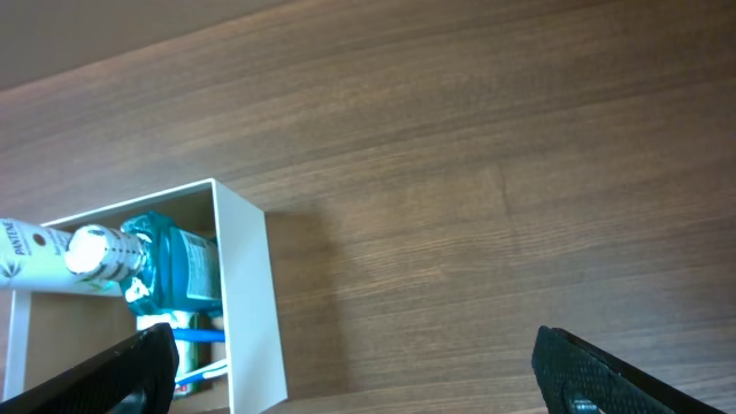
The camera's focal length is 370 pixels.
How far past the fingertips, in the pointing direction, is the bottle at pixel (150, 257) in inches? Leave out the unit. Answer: 5.7
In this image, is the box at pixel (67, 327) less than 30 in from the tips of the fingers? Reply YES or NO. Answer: YES.
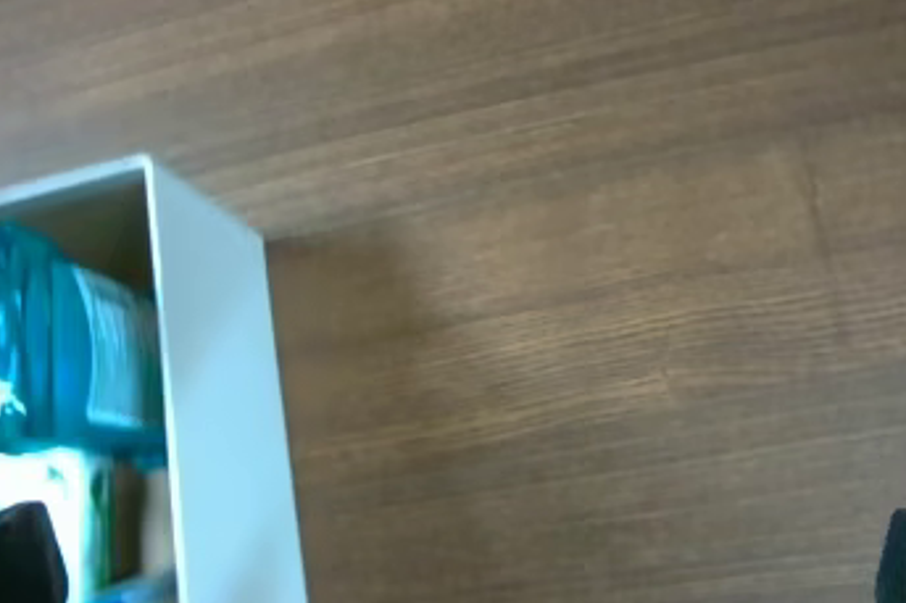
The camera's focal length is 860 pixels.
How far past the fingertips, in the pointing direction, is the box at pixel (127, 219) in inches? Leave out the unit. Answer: 9.6
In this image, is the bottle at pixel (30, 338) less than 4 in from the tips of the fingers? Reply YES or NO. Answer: NO.
